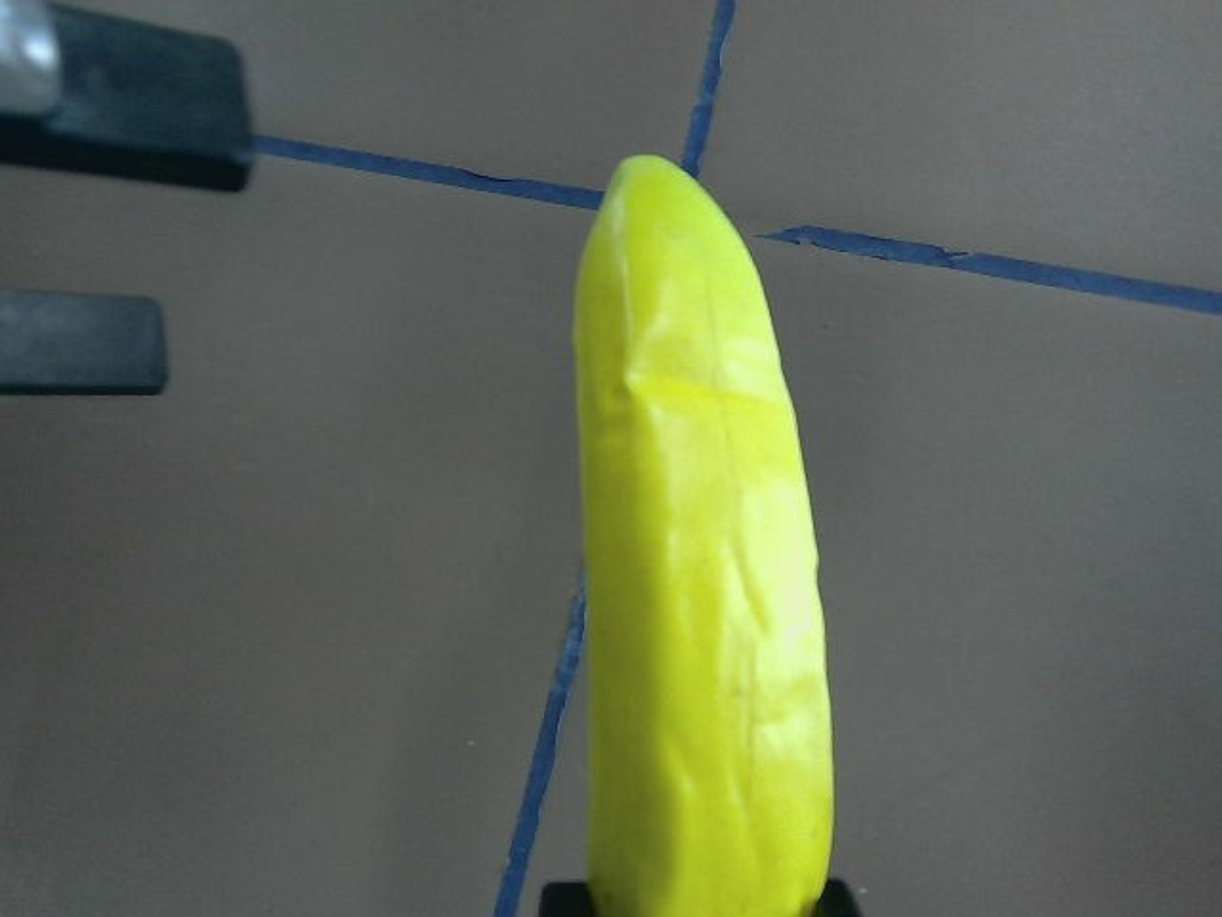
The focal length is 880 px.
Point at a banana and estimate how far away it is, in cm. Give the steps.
Position in the image: (711, 715)
Endpoints: (584, 540), (813, 534)
Span in the image = √((813 − 584)² + (540 − 534)²) = 229 px
Physical span ≈ 3.4 cm
Distance = focal length × physical span / span in the image = 880 × 3.4 / 229 = 13.1 cm
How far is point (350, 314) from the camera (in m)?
0.448
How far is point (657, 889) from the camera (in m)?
0.116
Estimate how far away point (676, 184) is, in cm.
14.5
